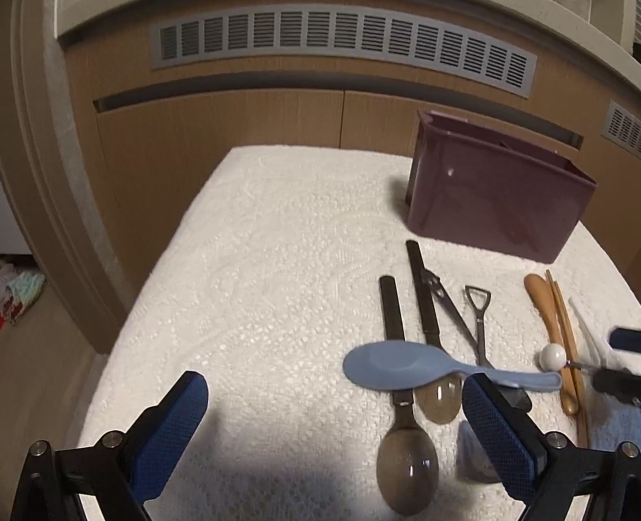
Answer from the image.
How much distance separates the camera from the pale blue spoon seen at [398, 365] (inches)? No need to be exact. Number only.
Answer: 6
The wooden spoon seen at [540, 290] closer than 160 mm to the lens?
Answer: No.
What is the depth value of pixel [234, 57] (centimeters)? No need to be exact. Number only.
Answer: 36
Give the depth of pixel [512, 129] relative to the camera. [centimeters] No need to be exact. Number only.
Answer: 39
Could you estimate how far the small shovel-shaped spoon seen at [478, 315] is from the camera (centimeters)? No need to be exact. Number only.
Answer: 20
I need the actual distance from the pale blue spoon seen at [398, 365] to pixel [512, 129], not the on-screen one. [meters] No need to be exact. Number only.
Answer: 0.45
